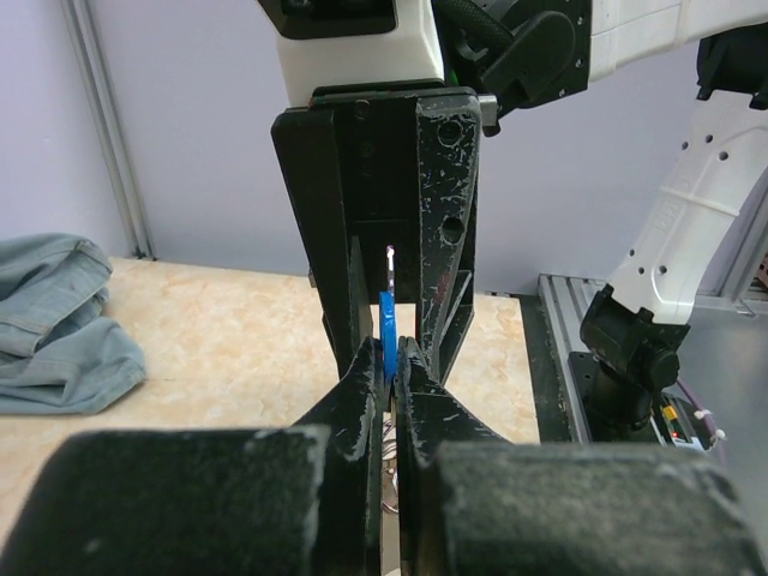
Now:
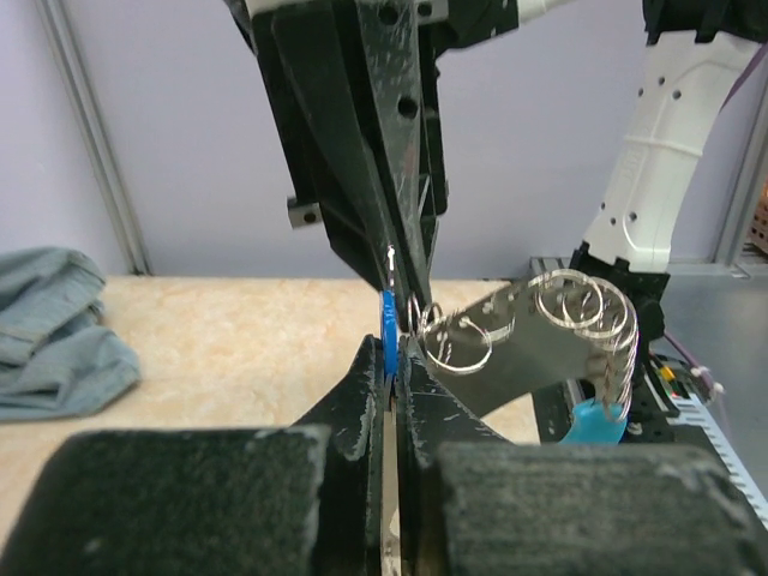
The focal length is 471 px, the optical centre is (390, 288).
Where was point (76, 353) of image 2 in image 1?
[82, 348]
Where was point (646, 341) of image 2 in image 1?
[658, 387]
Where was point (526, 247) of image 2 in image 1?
[535, 263]
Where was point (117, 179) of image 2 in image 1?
[124, 158]
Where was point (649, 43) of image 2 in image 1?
[700, 98]
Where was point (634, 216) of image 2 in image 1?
[664, 269]
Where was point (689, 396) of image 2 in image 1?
[691, 440]
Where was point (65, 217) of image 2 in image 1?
[70, 196]
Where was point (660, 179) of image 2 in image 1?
[694, 235]
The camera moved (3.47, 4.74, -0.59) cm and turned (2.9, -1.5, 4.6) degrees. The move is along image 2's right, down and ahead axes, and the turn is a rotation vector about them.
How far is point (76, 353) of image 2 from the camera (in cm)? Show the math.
Match in image 1: (82, 348)
Lens distortion: small
Without the rotation = (82, 348) rotated by (-2.9, 1.5, -4.6) degrees = (103, 395)
Disparity in y = 395 − 353 = 42 px
Pixels from centre = 395 − 288 = 107 px
Depth = (focal length × move down − pixels from centre × move ahead) / disparity = (471 × 4.74 − 107 × (-0.59)) / 42 = (2232.54 − (-63.13)) / 42 = 2295.67 / 42 = 54.7 cm
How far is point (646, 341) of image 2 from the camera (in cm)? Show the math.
Match in image 1: (658, 387)
Lens distortion: small
Without the rotation = (658, 387) rotated by (-2.9, 1.5, -4.6) degrees = (686, 391)
Disparity in y = 391 − 341 = 50 px
Pixels from centre = 391 − 288 = 103 px
Depth = (focal length × move down − pixels from centre × move ahead) / disparity = (471 × 4.74 − 103 × (-0.59)) / 50 = (2232.54 − (-60.77)) / 50 = 2293.31 / 50 = 45.9 cm
